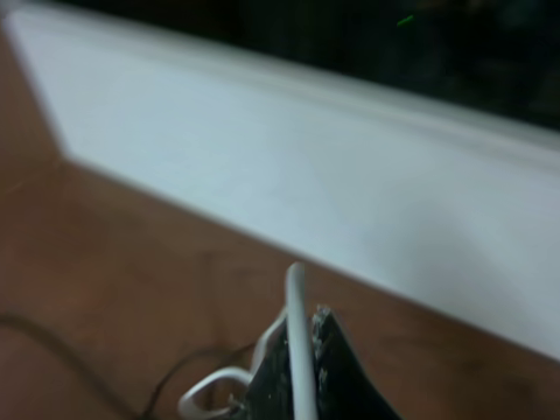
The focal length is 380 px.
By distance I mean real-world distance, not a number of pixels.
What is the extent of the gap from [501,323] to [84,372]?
72.5cm

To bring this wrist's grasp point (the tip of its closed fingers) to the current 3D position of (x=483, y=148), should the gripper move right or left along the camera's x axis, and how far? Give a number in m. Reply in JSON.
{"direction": "right", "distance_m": 0.263}

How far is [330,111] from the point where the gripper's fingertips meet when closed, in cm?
50.5

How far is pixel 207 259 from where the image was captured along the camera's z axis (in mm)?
821

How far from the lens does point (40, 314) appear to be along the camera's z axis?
0.731 meters

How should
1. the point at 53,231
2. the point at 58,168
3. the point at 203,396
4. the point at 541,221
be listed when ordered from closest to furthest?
the point at 541,221 < the point at 203,396 < the point at 53,231 < the point at 58,168

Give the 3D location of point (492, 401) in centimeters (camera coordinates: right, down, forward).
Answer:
(34.6, 31.1, 59.1)

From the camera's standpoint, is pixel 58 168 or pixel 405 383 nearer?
pixel 405 383

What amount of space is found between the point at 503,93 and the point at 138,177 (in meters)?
0.817

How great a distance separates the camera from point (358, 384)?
62 mm

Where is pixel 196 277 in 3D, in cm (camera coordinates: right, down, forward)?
(-16.9, 13.7, 78.8)

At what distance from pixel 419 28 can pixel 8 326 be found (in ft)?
2.885

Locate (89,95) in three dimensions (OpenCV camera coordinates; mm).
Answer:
(-403, -244, 820)

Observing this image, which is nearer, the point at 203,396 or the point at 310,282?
the point at 203,396

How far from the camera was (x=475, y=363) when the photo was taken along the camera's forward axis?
63.8 cm

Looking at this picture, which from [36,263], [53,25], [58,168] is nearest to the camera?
[53,25]

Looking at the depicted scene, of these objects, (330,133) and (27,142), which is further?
(27,142)

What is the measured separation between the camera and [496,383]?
2.008ft

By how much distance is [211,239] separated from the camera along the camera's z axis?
0.860 meters

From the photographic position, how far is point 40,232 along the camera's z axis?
885 millimetres

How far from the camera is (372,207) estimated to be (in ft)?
2.071

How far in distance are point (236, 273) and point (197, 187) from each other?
0.209 m

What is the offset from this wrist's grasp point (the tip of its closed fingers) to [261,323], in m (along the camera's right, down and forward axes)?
(-0.037, 0.176, 0.612)

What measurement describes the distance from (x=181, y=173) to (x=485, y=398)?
716 mm

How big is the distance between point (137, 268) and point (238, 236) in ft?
0.730

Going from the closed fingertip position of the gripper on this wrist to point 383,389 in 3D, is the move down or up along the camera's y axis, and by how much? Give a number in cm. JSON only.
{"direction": "down", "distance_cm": 26.0}

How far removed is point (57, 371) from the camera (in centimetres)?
65.2
